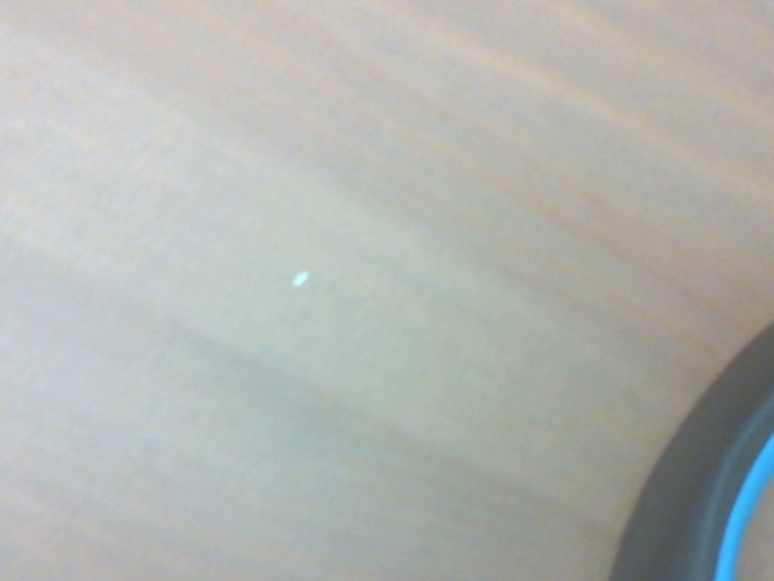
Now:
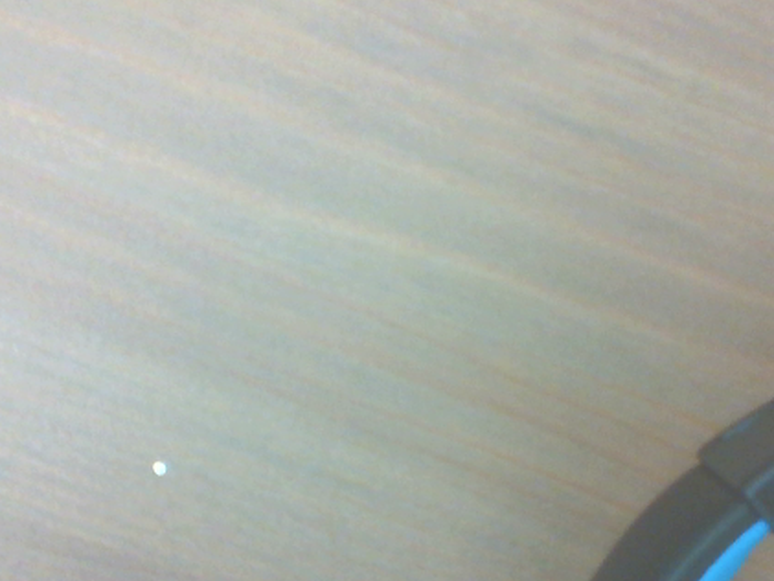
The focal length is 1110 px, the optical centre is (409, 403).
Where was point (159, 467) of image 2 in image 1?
[298, 277]
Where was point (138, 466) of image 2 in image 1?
[279, 274]
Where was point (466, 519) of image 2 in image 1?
[575, 355]
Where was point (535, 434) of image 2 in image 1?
[647, 280]
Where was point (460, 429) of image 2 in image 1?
[579, 267]
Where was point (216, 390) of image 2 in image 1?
[357, 205]
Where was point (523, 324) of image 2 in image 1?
[645, 173]
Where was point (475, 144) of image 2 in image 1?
out of view
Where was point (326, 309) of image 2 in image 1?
[466, 138]
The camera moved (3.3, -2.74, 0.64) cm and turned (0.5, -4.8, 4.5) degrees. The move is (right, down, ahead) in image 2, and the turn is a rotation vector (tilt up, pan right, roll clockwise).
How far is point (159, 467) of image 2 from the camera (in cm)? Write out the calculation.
In image 1: (298, 277)
Lens distortion: small
With the camera's turn undone = (298, 277) rotated by (-0.5, 4.8, -4.5) degrees = (382, 293)
Disparity in x = 382 - 159 = 223 px
Pixels from centre = 382 - 409 = -27 px
Depth = (focal length × move right - pixels from centre × move ahead) / disparity = (1110 × 3.3 - (-27) × 0.64) / 223 = (3663 - (-17.28)) / 223 = 3680.28 / 223 = 16.5 cm
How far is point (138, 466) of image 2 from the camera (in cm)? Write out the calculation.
In image 1: (279, 274)
Lens distortion: small
With the camera's turn undone = (279, 274) rotated by (-0.5, 4.8, -4.5) degrees = (363, 292)
Disparity in x = 363 - 138 = 225 px
Pixels from centre = 363 - 409 = -46 px
Depth = (focal length × move right - pixels from centre × move ahead) / disparity = (1110 × 3.3 - (-46) × 0.64) / 225 = (3663 - (-29.44)) / 225 = 3692.44 / 225 = 16.4 cm
